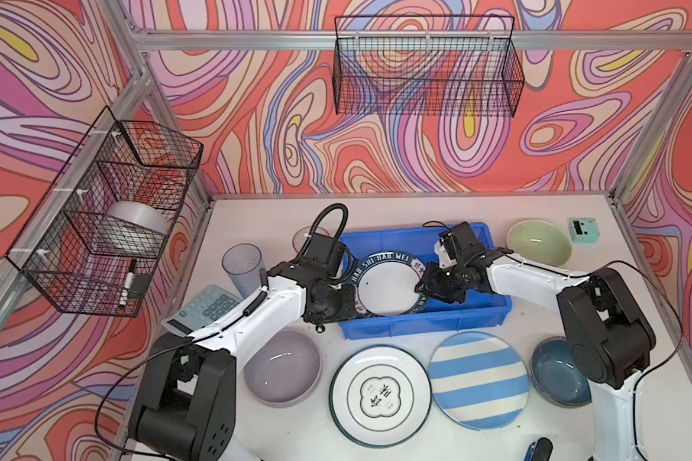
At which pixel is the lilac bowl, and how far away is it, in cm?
(287, 372), 86.9 cm
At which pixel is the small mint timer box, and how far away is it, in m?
(585, 230), 1.135 m
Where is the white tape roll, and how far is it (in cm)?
(128, 226), 70.7 cm
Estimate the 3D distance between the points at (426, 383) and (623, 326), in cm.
41.3
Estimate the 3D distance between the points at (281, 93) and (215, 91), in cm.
15.3
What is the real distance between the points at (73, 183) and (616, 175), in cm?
129.8
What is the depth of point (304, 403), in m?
0.84
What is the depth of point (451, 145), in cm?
117.6
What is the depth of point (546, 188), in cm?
129.2
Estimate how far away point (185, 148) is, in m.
0.88
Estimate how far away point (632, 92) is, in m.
1.05
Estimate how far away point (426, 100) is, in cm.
107.4
